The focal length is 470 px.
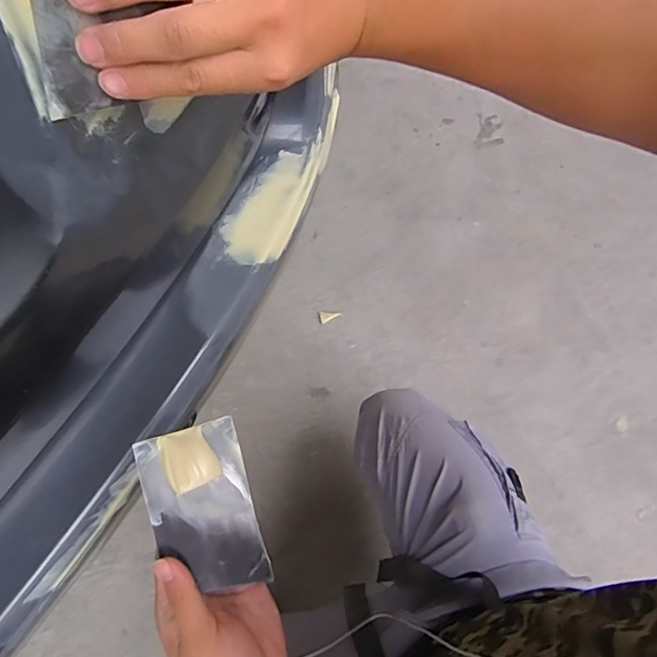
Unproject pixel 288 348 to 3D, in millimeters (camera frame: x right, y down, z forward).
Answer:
(-91, 45, 1053)

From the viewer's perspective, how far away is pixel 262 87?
0.814 feet

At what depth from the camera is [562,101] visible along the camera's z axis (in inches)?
11.75

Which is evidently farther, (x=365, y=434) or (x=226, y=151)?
(x=365, y=434)

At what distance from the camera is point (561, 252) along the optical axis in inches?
46.25

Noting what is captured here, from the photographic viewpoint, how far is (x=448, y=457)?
67.6cm

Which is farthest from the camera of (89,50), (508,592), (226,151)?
(508,592)

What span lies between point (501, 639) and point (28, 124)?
506mm

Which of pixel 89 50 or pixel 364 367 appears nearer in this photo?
pixel 89 50

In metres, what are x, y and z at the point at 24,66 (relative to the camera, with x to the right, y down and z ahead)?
(-0.149, -0.128, 0.225)

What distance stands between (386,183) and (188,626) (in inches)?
44.08

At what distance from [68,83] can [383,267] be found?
3.090 feet

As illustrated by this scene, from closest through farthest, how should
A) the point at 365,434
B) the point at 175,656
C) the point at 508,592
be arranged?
the point at 175,656 < the point at 508,592 < the point at 365,434

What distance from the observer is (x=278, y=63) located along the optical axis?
242mm

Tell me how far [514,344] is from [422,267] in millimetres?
273

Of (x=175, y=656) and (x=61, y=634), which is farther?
(x=61, y=634)

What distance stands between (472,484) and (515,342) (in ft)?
1.594

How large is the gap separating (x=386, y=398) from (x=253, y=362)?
0.376m

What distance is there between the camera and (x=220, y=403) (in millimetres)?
1015

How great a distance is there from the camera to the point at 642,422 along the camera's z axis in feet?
3.236

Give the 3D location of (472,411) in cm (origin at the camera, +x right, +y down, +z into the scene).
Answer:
(30.9, 18.0, 101.5)

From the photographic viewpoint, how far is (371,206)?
3.947 ft

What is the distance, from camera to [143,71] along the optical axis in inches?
9.41
